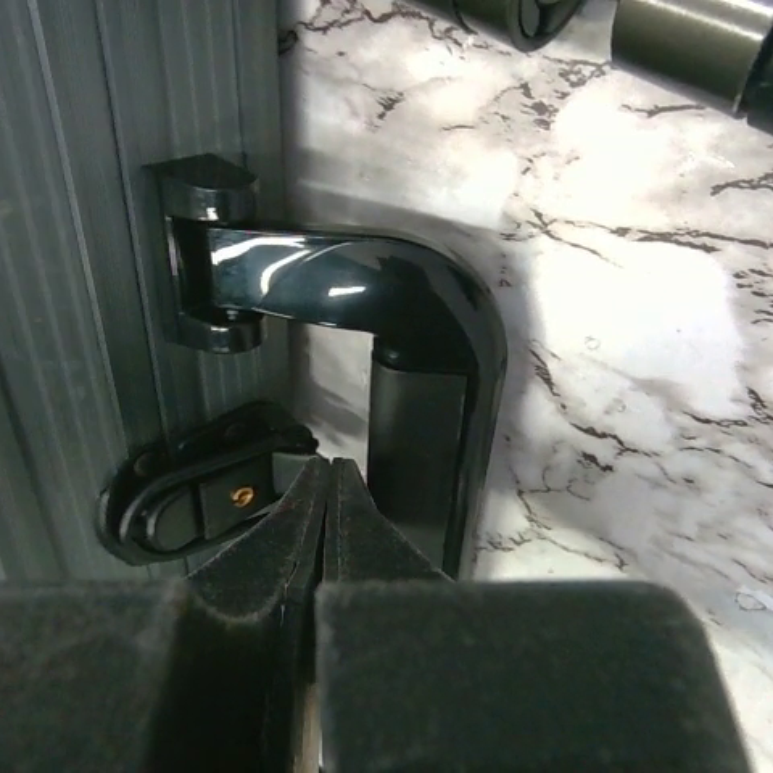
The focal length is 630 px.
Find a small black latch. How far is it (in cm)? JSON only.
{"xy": [184, 495], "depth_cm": 14.5}
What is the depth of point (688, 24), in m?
0.071
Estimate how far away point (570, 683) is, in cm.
3.1
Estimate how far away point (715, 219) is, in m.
0.097
